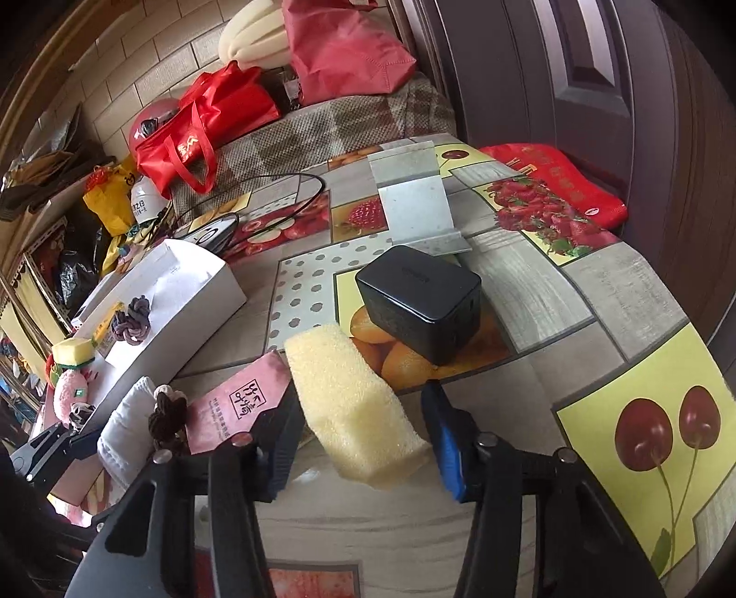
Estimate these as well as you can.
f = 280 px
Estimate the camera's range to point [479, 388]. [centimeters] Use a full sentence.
From the lens, point [479, 388] is about 13 centimeters away.
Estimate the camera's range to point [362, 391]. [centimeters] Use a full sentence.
From the lens, point [362, 391] is about 8 centimeters away.
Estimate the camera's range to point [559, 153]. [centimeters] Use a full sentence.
From the lens, point [559, 153] is about 42 centimeters away.
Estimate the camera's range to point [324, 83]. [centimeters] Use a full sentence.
From the lens, point [324, 83] is about 45 centimeters away.
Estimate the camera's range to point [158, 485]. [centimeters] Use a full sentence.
From the lens, point [158, 485] is about 5 centimeters away.
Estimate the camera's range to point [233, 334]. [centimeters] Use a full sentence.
From the lens, point [233, 334] is about 21 centimeters away.
